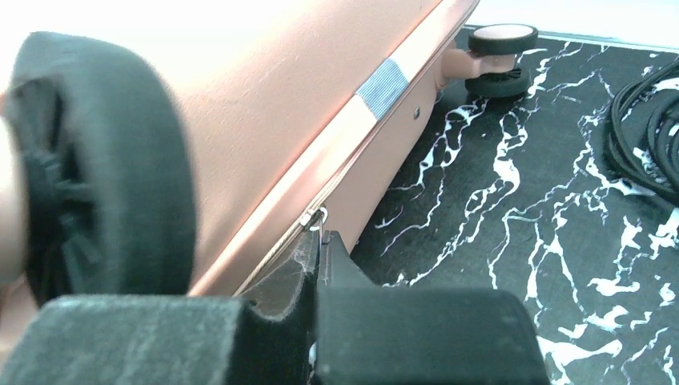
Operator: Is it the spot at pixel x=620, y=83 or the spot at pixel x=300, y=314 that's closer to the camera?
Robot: The spot at pixel x=300, y=314.
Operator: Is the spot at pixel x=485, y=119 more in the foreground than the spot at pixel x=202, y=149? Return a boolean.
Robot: False
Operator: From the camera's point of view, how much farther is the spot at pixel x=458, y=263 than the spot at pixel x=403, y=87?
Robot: 6.2 centimetres.
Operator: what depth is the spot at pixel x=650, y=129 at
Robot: 23.8 centimetres.
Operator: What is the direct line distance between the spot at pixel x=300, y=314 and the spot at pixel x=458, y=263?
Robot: 18.8 centimetres.
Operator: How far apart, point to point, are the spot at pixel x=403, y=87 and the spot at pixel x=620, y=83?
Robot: 23.5 centimetres.
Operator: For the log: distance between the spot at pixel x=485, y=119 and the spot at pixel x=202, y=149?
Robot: 26.6 centimetres.
